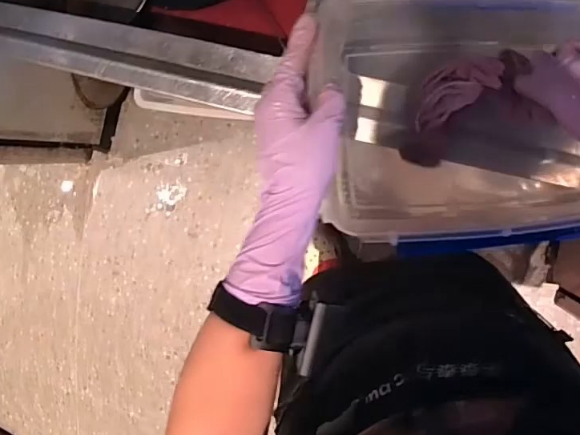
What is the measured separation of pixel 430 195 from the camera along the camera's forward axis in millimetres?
1054

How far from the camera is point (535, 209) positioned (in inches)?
34.85

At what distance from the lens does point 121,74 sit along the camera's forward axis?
0.52 meters

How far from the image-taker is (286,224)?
14.37 inches

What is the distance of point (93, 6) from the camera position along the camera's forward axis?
74.5 centimetres

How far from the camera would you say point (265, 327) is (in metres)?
0.36

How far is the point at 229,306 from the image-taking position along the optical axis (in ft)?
1.19

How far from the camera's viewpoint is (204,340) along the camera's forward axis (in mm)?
364

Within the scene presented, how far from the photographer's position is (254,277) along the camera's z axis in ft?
1.18

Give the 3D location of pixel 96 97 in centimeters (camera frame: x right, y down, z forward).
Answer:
(-49.1, -26.8, 113.5)

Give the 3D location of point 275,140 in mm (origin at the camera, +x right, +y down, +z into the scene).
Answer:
(-11, -58, 370)
